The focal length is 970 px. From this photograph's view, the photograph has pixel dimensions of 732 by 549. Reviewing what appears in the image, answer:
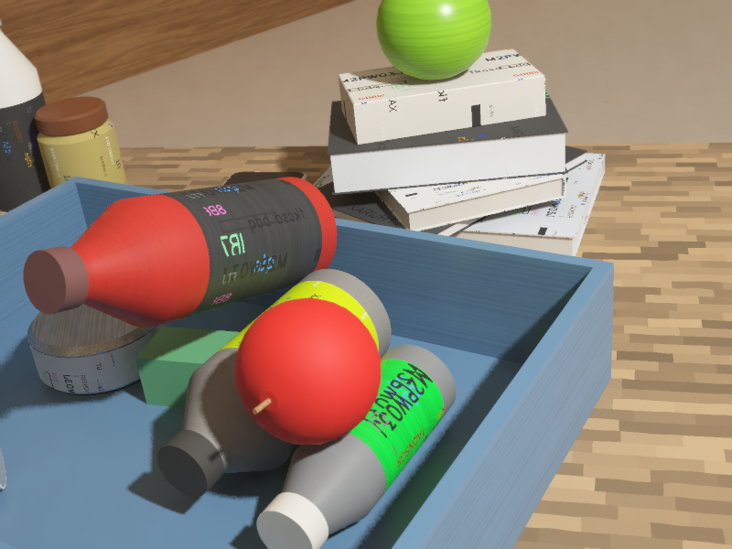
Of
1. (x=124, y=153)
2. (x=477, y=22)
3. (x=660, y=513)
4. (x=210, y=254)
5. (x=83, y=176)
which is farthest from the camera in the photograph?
(x=124, y=153)

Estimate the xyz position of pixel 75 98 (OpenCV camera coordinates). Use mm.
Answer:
(-240, -145, 801)

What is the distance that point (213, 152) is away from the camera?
0.938m

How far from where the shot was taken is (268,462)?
0.485 meters

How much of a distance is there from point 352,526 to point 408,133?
13.09 inches

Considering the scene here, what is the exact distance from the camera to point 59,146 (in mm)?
765

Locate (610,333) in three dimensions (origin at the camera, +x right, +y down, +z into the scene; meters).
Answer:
(0.135, 0.033, 0.536)

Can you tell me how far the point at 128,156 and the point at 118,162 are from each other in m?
0.156

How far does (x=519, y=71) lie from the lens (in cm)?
71.8

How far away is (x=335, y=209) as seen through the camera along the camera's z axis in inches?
28.79

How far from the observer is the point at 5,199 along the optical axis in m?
0.812

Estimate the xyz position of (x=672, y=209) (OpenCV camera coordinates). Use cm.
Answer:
(23.2, -4.9, 73.2)

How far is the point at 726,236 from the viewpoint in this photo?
68.7 centimetres

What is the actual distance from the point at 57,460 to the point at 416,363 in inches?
8.10

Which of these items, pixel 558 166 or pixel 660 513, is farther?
pixel 558 166

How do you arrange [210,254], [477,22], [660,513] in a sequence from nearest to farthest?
[660,513] → [210,254] → [477,22]

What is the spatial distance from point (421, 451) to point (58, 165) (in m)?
0.422

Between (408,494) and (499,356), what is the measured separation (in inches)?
4.99

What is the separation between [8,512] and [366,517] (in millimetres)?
186

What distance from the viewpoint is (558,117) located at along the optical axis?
0.715 metres

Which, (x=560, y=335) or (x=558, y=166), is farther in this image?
(x=558, y=166)

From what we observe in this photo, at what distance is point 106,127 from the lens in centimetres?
78.3
